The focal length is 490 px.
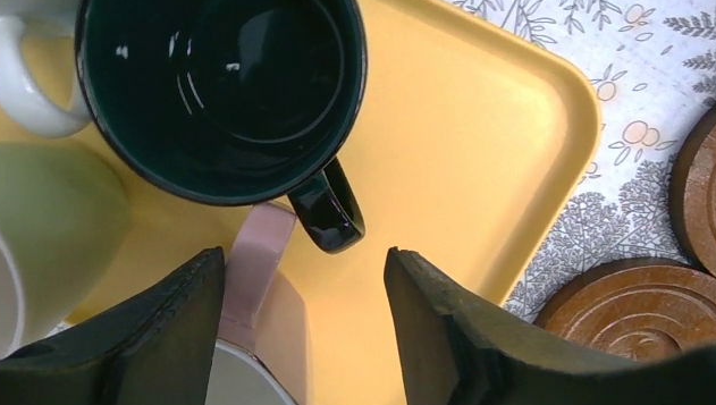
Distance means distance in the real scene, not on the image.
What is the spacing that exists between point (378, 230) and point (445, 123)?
61 millimetres

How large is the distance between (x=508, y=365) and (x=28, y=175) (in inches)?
6.94

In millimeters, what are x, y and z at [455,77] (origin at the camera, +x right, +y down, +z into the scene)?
(44, -56, 224)

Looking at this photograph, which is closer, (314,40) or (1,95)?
(1,95)

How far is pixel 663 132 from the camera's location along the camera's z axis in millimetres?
234

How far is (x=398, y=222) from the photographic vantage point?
9.53 inches

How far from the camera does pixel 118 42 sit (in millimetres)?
155

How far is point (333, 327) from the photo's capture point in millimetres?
256

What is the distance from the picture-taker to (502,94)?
0.226 m

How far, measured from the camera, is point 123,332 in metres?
0.077

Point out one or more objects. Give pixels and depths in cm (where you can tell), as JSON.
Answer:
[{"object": "yellow tray", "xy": [472, 149], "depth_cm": 23.3}, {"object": "pink cup", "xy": [262, 365]}, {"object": "dark green cup", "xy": [222, 47], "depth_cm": 19.2}]

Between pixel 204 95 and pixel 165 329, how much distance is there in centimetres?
13.2

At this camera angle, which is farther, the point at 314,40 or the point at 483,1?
the point at 483,1

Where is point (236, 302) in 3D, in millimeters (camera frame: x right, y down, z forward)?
(-39, 32, 153)

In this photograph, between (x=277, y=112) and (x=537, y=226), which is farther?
(x=537, y=226)

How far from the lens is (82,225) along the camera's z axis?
0.185m

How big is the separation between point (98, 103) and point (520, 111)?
0.176 metres

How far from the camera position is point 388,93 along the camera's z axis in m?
0.226
